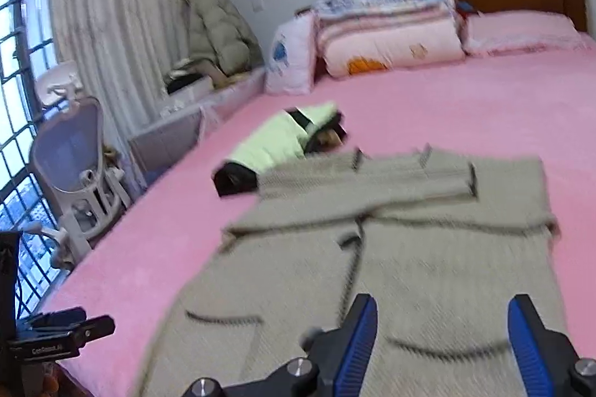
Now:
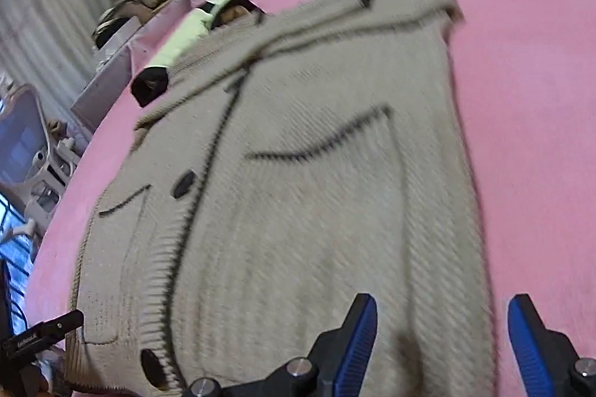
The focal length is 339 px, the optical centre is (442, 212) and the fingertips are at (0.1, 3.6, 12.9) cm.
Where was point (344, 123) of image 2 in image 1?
[486, 342]
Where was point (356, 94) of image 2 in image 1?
[489, 311]
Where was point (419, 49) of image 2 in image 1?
[534, 271]
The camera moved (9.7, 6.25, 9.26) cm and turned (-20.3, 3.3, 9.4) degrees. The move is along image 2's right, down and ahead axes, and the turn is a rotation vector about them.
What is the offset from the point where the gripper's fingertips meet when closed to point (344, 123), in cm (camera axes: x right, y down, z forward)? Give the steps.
In image 1: (486, 342)
Lens distortion: small
Corrected for the turn = (486, 342) rotated by (20.3, -3.3, -9.4) degrees = (474, 209)
Shift in x = 474 - 344 = 130 px
Pixels from centre = 474 - 442 = 32 px
Depth = (focal length × move right - pixels from centre × move ahead) / shift = (339 × 9.7 - 32 × 9.26) / 130 = (3288.3 - 296.32) / 130 = 2991.98 / 130 = 23.0 cm
Right of the camera ≈ -7.0 cm
Down from the camera ≈ -6.4 cm
From the fingertips = (right, down, depth) - fingertips = (-7.0, -6.4, 23.0) - (0.1, 3.6, 12.9) = (-7.1, -10.0, 10.1) cm
Between the fingers? no
